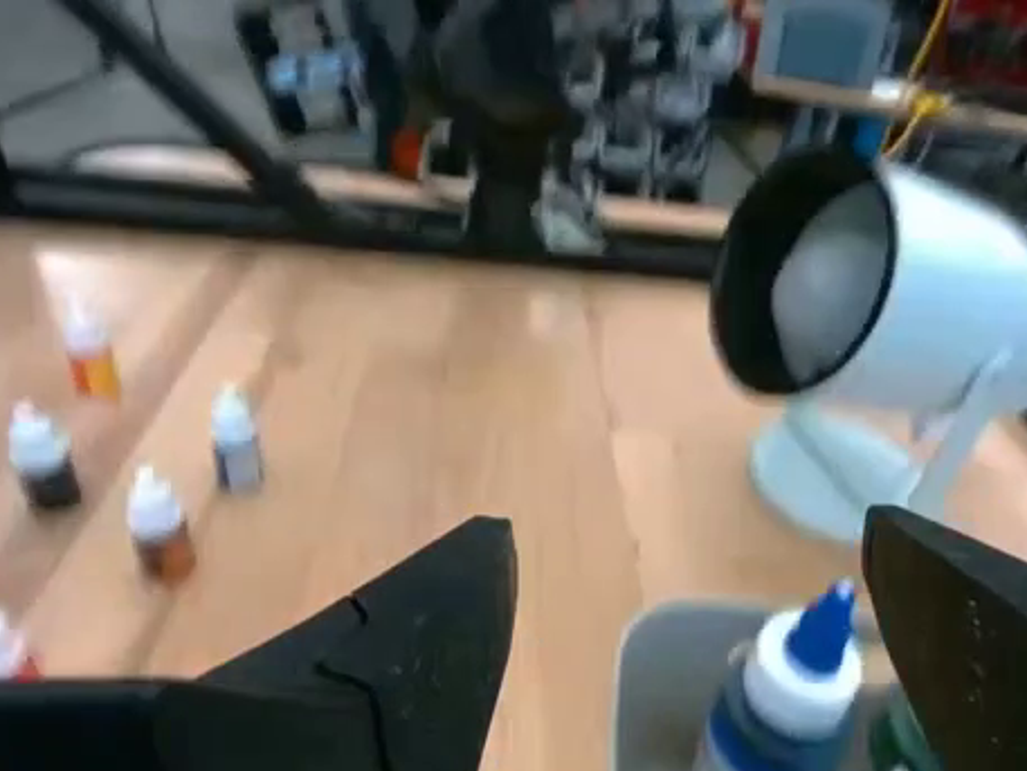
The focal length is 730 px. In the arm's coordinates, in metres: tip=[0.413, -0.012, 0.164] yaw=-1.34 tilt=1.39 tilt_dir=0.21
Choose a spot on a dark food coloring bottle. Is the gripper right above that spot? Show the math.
Dark food coloring bottle: at (39, 439)
Spot straight below the gripper: below the image
Error right in the image ≈ -0.233 m
Error up in the image ≈ 0.157 m
Image right, in the arm's axes = (cos(yaw), sin(yaw)) = (cos(-1.34), sin(-1.34)) = (0.229, -0.973)
Image up, in the arm's axes = (-sin(yaw), cos(yaw)) = (0.973, 0.229)
Move = error right * image right + error up * image up = -0.233 * (0.229, -0.973) + 0.157 * (0.973, 0.229) = (0.099, 0.263) m
New position = tip + move = (0.413, -0.012) + (0.099, 0.263) = (0.512, 0.251) m
Length of the move = sqrt(0.099^2 + 0.263^2) = 0.281 m
Lined up (within 0.02 m)? 0.281 >= 0.02, so no
